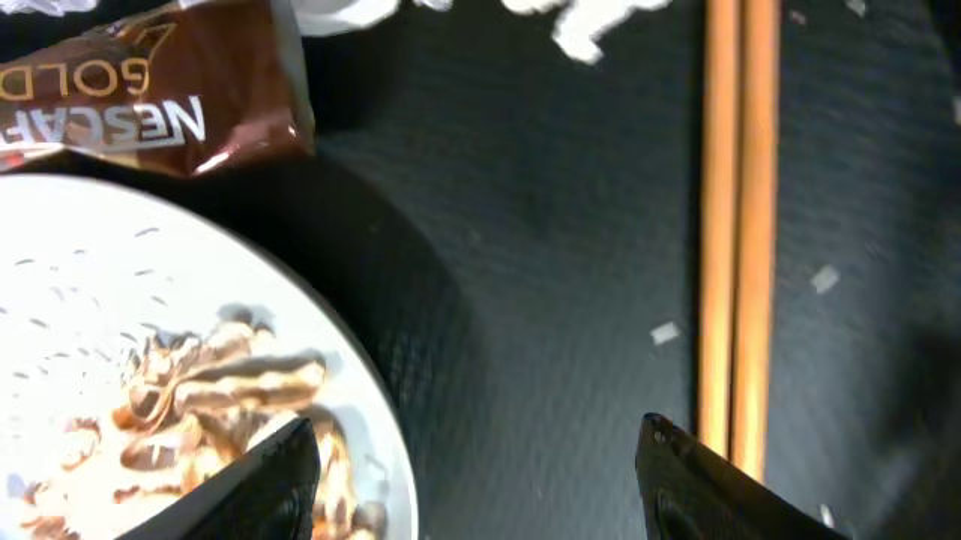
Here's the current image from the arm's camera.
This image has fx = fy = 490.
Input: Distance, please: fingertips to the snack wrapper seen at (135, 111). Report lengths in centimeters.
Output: Roughly 10.8 cm.
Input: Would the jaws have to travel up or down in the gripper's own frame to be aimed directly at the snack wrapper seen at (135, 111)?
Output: Up.
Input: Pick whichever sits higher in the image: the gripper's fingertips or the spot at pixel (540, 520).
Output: The gripper's fingertips.
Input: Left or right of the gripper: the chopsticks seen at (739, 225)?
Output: Right.
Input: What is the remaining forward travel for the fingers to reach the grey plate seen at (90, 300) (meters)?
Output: Roughly 0.063 m.
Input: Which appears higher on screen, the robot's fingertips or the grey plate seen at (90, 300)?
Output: The grey plate seen at (90, 300).
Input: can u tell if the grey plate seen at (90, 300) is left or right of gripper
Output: Left.
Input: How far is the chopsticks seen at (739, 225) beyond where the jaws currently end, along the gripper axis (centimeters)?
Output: Roughly 4.8 cm.
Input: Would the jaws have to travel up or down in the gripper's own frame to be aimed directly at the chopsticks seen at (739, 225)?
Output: Up.
